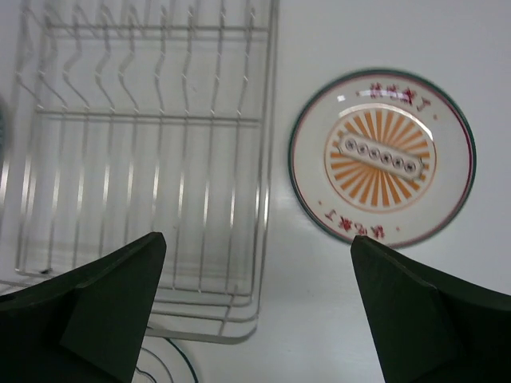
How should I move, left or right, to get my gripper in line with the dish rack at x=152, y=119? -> left
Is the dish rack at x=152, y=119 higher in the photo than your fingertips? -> yes
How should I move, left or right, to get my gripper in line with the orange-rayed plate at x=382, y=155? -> right
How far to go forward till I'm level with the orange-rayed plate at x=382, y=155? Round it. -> approx. 0.19 m
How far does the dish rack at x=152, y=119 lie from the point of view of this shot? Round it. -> approx. 0.38 m
